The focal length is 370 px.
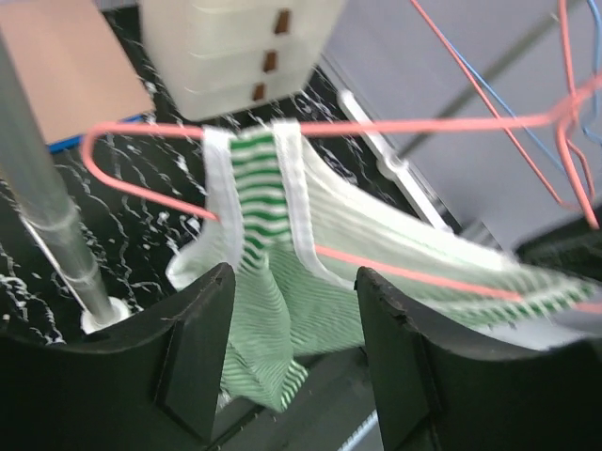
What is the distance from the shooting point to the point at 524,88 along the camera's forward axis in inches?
23.90

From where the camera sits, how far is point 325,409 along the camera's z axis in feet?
1.81

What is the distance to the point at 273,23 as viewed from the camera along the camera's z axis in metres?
0.53

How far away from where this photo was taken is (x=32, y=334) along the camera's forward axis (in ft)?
1.53

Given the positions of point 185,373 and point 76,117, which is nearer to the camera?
point 185,373

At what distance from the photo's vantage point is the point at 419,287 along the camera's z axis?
248mm

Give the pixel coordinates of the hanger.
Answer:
(376, 127)

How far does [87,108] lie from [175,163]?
0.527 feet

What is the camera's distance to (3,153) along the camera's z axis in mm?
135

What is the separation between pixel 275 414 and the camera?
527 millimetres

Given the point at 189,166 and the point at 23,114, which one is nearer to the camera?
the point at 23,114

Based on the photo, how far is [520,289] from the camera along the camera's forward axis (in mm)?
237

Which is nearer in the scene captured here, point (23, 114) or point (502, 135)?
point (23, 114)

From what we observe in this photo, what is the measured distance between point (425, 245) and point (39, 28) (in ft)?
2.27

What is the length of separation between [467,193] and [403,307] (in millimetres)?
772

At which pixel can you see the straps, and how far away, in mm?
[295,188], 197 mm

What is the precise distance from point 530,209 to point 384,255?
612 millimetres

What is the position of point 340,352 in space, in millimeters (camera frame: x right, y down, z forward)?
(62, 201, 592)

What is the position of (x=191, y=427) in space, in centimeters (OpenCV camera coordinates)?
(-2.9, 5.2, 9.5)
